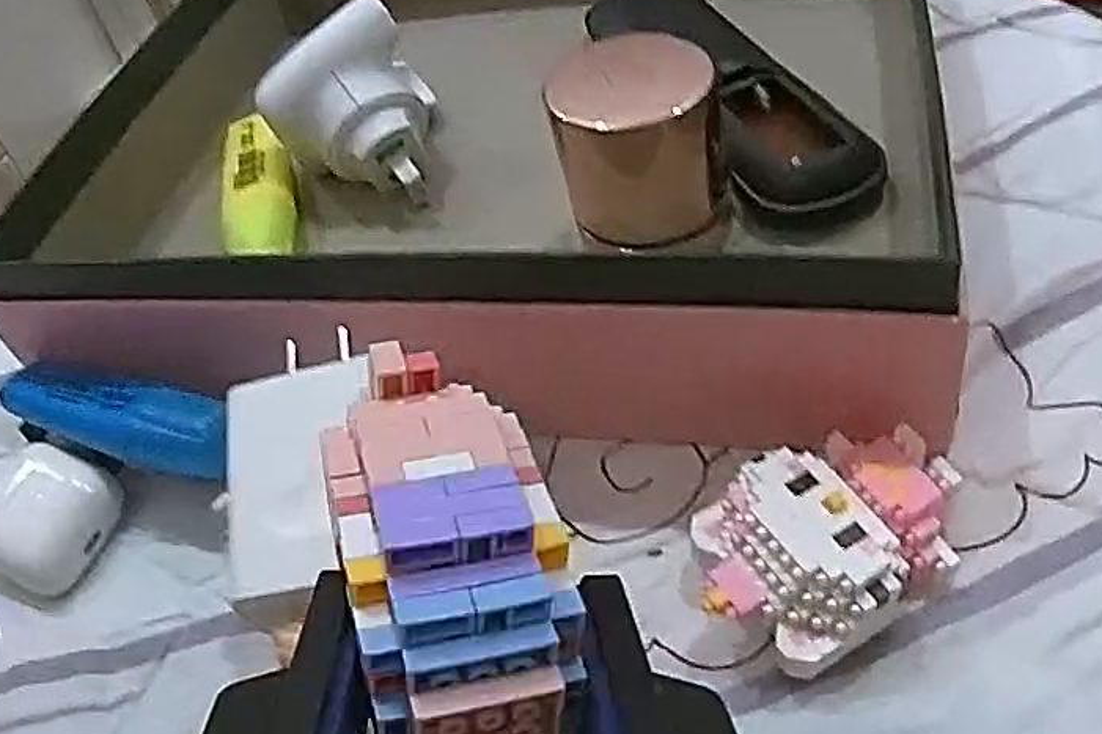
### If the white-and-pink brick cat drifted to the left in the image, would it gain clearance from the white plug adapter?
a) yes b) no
b) no

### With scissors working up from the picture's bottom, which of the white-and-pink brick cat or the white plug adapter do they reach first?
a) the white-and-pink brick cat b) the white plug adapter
a) the white-and-pink brick cat

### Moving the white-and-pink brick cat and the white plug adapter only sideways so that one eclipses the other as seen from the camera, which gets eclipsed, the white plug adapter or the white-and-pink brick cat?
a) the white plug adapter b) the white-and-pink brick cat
a) the white plug adapter

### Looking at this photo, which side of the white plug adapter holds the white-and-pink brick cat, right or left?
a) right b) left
a) right

